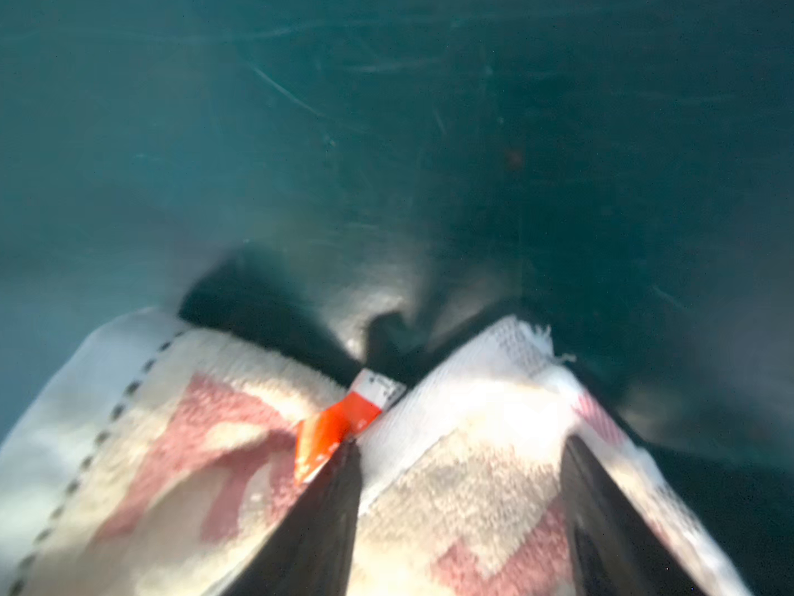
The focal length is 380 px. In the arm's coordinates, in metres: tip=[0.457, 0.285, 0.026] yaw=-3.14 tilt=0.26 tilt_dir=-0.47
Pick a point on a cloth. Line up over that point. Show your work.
Cloth: at (136, 487)
Where the gripper would land: (447, 464)
Gap right in the picture ≈ -0.070 m
Gap up in the picture ≈ 0.000 m
Picture right, in the arm's axes = (cos(yaw), sin(yaw)) = (cos(-3.14), sin(-3.14)) = (-1.000, -0.002)
Picture up, in the arm's axes = (-sin(yaw), cos(yaw)) = (0.002, -1.000)
Move = gap right · picture right + gap up · picture up = -0.070 · (-1.000, -0.002) + 0.000 · (0.002, -1.000) = (0.070, 0.000) m
Goal = tip + move = (0.457, 0.285) + (0.070, 0.000) = (0.527, 0.285) m
Distance to move = √(0.070² + 0.000²) = 0.070 m
Lined up already (within 0.02 m)? 0.070 ≥ 0.02, so no
